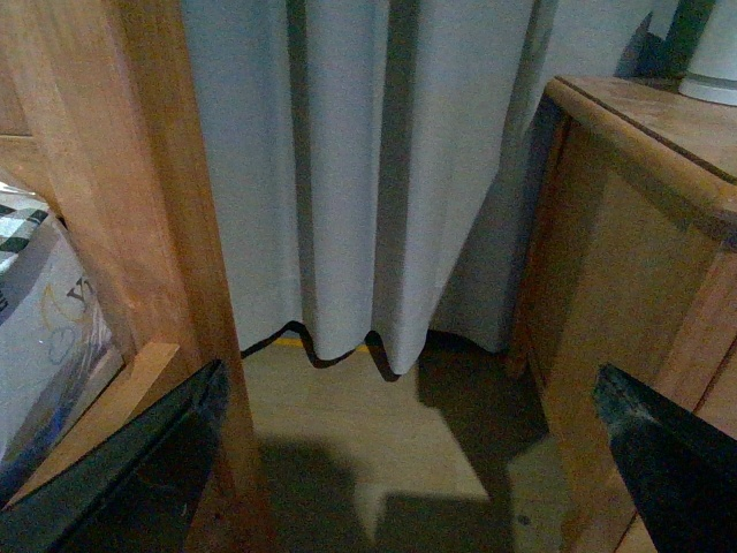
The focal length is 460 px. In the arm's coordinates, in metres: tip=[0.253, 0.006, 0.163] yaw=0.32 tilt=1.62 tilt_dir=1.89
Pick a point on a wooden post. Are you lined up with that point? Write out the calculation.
Wooden post: pixel (127, 229)
Spot straight below the gripper: below the image
Error right in the image ≈ -0.158 m
Error up in the image ≈ 0.189 m
Image right, in the arm's axes = (cos(yaw), sin(yaw)) = (cos(0.32), sin(0.32)) = (0.949, 0.315)
Image up, in the arm's axes = (-sin(yaw), cos(yaw)) = (-0.315, 0.949)
Move = error right × image right + error up × image up = -0.158 × (0.949, 0.315) + 0.189 × (-0.315, 0.949) = (-0.209, 0.130) m
Target = tip + move = (0.253, 0.006) + (-0.209, 0.130) = (0.044, 0.136) m
Length of the move = √((-0.209)² + 0.130²) = 0.246 m
Lined up (within 0.02 m)? 0.246 ≥ 0.02, so no
